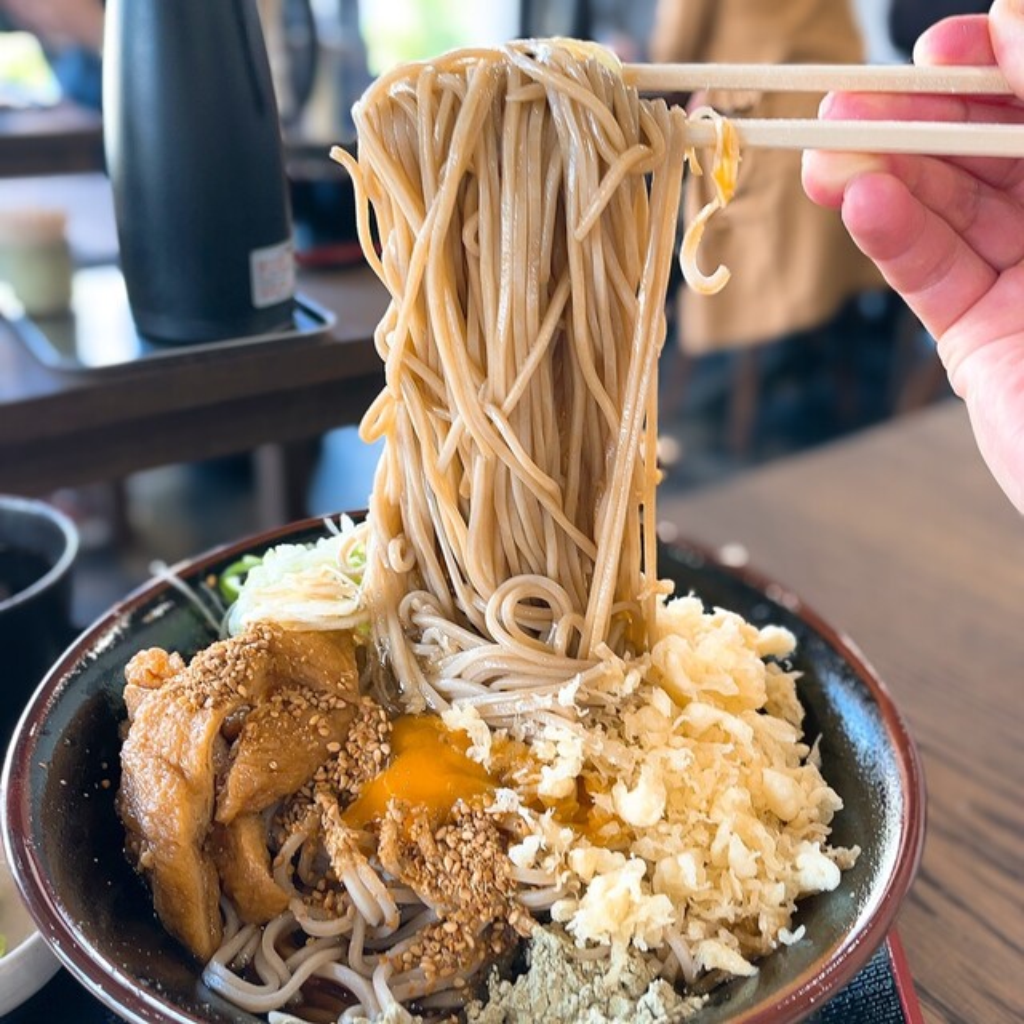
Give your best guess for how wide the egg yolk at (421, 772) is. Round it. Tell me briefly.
I'd estimate 3 cm.
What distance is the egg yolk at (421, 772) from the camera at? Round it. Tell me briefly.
36 cm or so.
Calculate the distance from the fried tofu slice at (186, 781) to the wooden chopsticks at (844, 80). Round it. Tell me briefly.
Around 21 cm.
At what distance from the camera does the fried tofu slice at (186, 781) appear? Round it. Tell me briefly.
Estimated at 34 cm.
